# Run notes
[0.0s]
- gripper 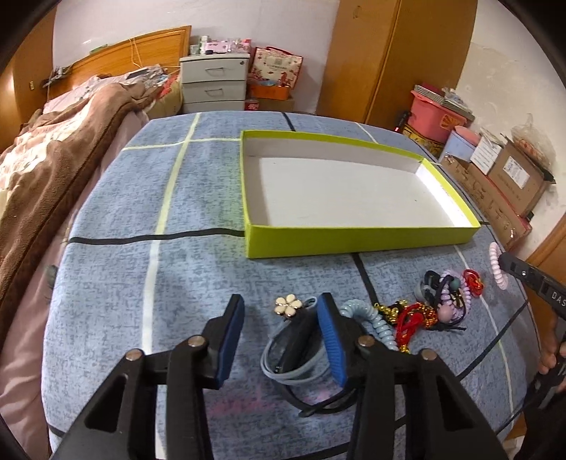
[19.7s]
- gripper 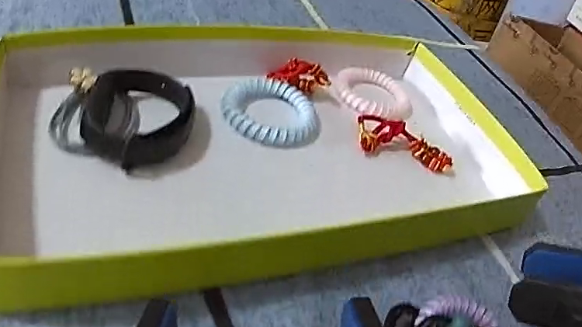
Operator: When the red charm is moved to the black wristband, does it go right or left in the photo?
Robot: Left.
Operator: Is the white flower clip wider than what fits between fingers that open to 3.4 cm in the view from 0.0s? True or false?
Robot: False.
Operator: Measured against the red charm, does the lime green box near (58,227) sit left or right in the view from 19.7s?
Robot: Left.
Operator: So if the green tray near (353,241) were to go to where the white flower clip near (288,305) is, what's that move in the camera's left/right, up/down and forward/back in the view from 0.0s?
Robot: 4.9 cm left, then 3.9 cm down, then 2.5 cm back.
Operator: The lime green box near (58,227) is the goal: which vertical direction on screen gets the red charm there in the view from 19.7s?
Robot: Down.
